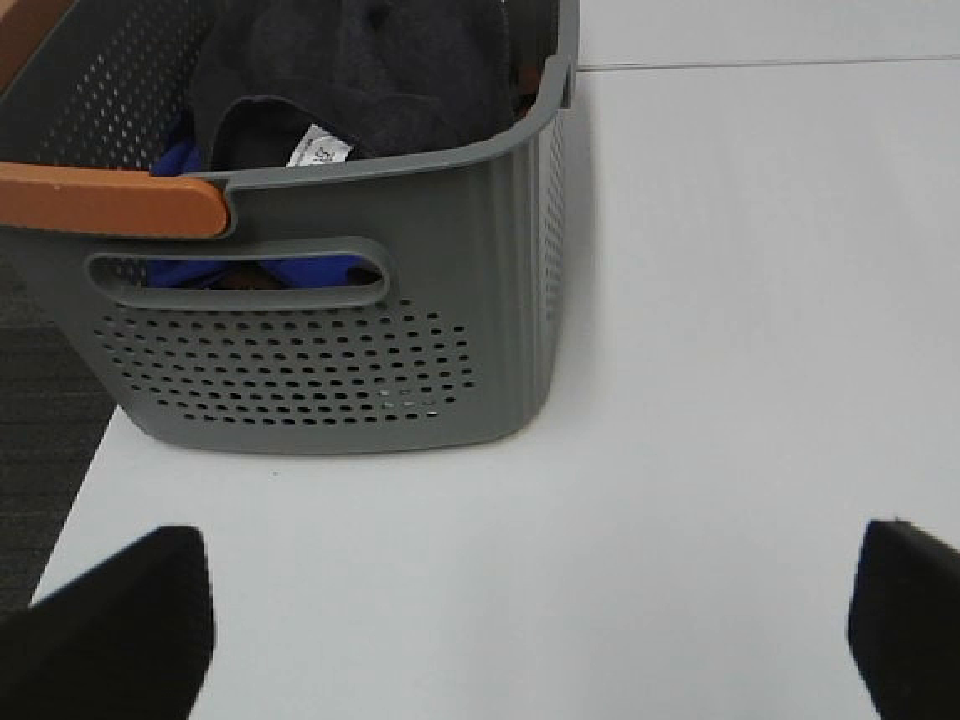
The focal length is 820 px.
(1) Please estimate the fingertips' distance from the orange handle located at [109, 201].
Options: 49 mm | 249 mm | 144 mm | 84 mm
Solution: 249 mm
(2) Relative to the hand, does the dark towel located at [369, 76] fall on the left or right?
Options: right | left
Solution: left
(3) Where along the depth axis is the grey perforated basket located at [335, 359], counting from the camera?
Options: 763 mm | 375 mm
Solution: 375 mm
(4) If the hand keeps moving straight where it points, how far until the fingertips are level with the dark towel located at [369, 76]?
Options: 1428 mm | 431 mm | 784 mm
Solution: 431 mm
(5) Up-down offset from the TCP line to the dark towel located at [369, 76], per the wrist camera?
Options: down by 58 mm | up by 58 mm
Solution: up by 58 mm
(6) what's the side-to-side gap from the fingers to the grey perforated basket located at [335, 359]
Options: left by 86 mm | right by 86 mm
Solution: left by 86 mm
